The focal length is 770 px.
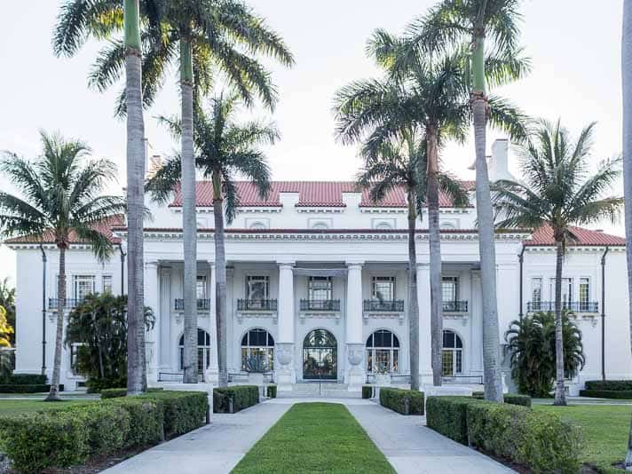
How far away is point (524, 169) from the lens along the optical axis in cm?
3193

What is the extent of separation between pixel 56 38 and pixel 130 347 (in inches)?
349

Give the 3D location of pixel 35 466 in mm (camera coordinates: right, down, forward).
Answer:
(-3714, 3033, 10210)

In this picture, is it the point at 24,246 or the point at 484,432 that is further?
the point at 24,246

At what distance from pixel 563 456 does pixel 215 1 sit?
17.0m

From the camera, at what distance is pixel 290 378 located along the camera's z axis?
145ft

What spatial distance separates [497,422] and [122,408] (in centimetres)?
644

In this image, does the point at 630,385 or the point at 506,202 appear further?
the point at 630,385

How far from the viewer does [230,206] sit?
32.5 m

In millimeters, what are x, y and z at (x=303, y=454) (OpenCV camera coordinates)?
(-226, 3825, 13518)

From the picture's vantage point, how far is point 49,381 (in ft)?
153

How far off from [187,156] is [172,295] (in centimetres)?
2555

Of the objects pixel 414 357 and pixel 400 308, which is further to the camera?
pixel 400 308

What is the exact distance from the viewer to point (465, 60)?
2222cm

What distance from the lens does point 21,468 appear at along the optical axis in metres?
10.2

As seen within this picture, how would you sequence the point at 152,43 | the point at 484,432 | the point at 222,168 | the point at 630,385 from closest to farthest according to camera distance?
the point at 484,432
the point at 152,43
the point at 222,168
the point at 630,385

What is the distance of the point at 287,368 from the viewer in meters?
44.4

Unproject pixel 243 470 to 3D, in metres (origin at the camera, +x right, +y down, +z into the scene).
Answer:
(-1.10, 3.53, 11.68)

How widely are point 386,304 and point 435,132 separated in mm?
24127

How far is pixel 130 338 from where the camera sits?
59.5 ft

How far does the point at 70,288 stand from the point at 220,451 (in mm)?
36337

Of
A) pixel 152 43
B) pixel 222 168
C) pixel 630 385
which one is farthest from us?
pixel 630 385

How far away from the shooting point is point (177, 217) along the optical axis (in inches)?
1833
